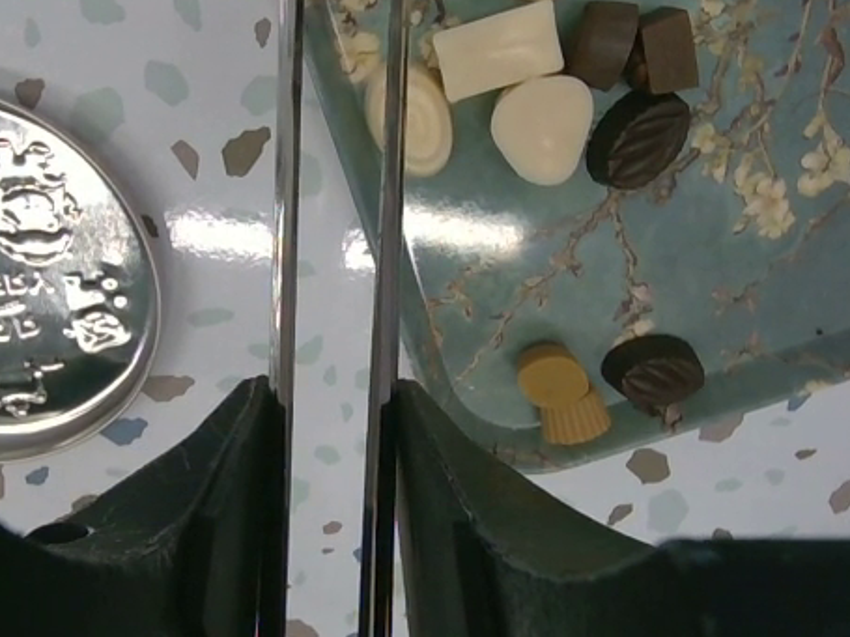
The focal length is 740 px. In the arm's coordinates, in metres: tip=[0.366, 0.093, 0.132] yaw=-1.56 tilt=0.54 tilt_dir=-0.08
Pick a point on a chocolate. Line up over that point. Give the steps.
Chocolate: at (548, 55)
Spot straight below the gripper: (316, 245)
Gap right in the image: about 0.070 m
Gap up in the image: about 0.064 m
Image right, in the arm's axes = (cos(yaw), sin(yaw)) = (cos(-1.56), sin(-1.56)) = (0.011, -1.000)
Image up, in the arm's axes = (-sin(yaw), cos(yaw)) = (1.000, 0.011)
Move = gap right * image right + gap up * image up = 0.070 * (0.011, -1.000) + 0.064 * (1.000, 0.011) = (0.065, -0.069) m
Target = tip + move = (0.366, 0.093) + (0.065, -0.069) = (0.431, 0.024) m
Length of the move = sqrt(0.065^2 + (-0.069)^2) = 0.095 m
Lined up before the move (within 0.02 m)? 0.095 >= 0.02, so no
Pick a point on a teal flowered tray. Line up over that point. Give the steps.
Teal flowered tray: at (736, 279)
Spot straight below the gripper: (316, 245)
Gap right in the image: about 0.156 m
Gap up in the image: about -0.015 m
Image right, in the arm's axes = (cos(yaw), sin(yaw)) = (cos(-1.56), sin(-1.56)) = (0.011, -1.000)
Image up, in the arm's axes = (-sin(yaw), cos(yaw)) = (1.000, 0.011)
Move = gap right * image right + gap up * image up = 0.156 * (0.011, -1.000) + (-0.015) * (1.000, 0.011) = (-0.013, -0.156) m
Target = tip + move = (0.366, 0.093) + (-0.013, -0.156) = (0.353, -0.063) m
Length of the move = sqrt((-0.013)^2 + (-0.156)^2) = 0.157 m
Lined up before the move (within 0.02 m)? 0.157 >= 0.02, so no
